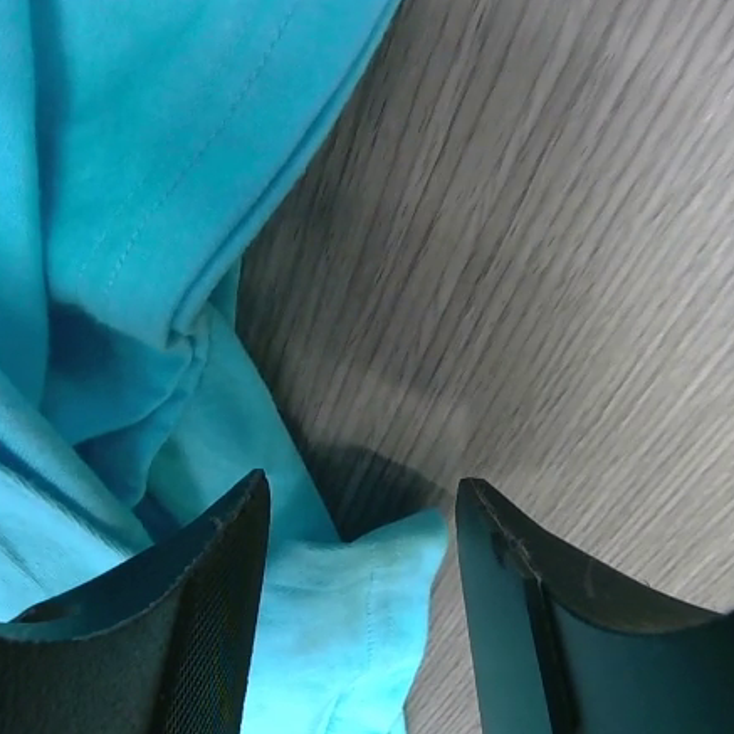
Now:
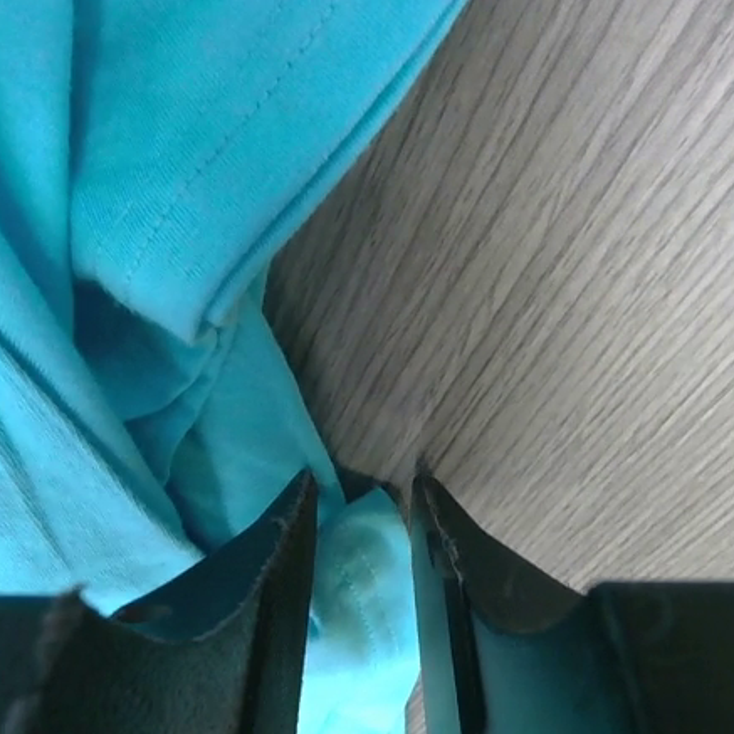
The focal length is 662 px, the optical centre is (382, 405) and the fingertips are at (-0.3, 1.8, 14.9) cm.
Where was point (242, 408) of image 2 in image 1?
[220, 420]
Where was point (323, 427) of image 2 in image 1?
[299, 433]
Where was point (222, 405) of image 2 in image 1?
[200, 417]
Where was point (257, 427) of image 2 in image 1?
[236, 438]
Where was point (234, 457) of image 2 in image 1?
[214, 468]
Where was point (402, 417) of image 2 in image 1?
[370, 418]
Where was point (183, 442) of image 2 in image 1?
[159, 455]
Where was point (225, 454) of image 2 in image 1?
[206, 464]
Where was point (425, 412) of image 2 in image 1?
[389, 412]
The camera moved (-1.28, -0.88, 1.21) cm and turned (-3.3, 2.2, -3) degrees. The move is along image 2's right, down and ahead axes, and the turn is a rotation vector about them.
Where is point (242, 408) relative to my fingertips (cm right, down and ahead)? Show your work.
In image 1: (220, 420)
Lens distortion: small
With the camera's turn undone = (220, 420) rotated by (3.3, -2.2, 3) degrees = (193, 373)
Disparity in x = 193 - 242 = -49 px
Pixels from centre = 193 - 382 = -189 px
Depth = (focal length * move right - pixels from centre * move ahead) / disparity = (662 * (-1.28) - (-189) * 1.21) / (-49) = (-847.36 - (-228.69)) / (-49) = -618.67 / (-49) = 12.6 cm
Right of the camera = (x - centre x) * depth / focal length = (242 - 382) * 12.6 / 662 = -2.7 cm
Down from the camera = (y - centre y) * depth / focal length = (408 - 405) * 12.6 / 662 = 0.1 cm
Offset = (right, down, depth) - fingertips = (-2.7, 0.1, 12.6) - (-0.3, 1.8, 14.9) = (-2.4, -1.7, -2.3) cm
If I closed now, would that point be between the fingertips? no
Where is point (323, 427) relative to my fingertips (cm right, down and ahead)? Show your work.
In image 1: (299, 433)
Lens distortion: small
With the camera's turn undone = (299, 433) rotated by (3.3, -2.2, 3) degrees = (273, 390)
Disparity in x = 273 - 323 = -50 px
Pixels from centre = 273 - 382 = -109 px
Depth = (focal length * move right - pixels from centre * move ahead) / disparity = (662 * (-1.28) - (-109) * 1.21) / (-50) = (-847.36 - (-131.89)) / (-50) = -715.47 / (-50) = 14.3 cm
Right of the camera = (x - centre x) * depth / focal length = (323 - 382) * 14.3 / 662 = -1.3 cm
Down from the camera = (y - centre y) * depth / focal length = (427 - 405) * 14.3 / 662 = 0.5 cm
Offset = (right, down, depth) - fingertips = (-1.3, 0.5, 14.3) - (-0.3, 1.8, 14.9) = (-1.0, -1.3, -0.6) cm
If I closed now, would that point be between the fingertips? maybe
